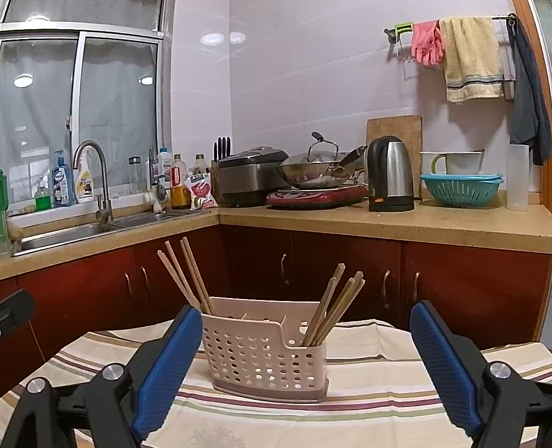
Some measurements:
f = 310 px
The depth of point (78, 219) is 121.6 centimetres.
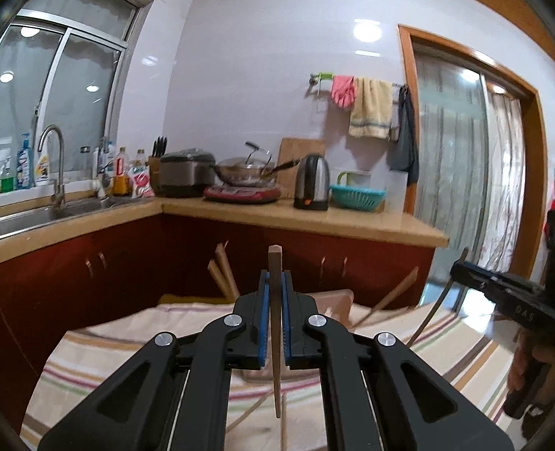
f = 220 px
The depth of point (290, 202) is 105.5 centimetres.
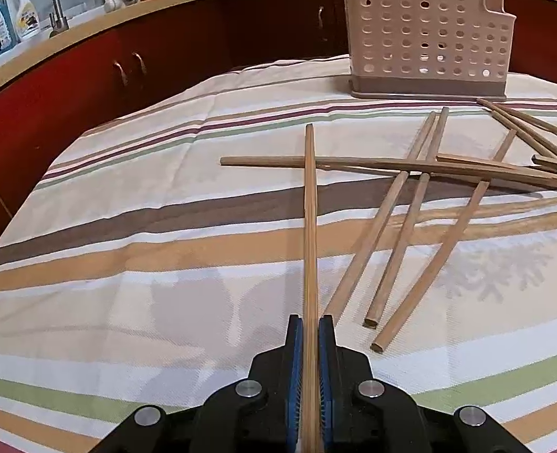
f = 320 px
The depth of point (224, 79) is 50.0 centimetres.
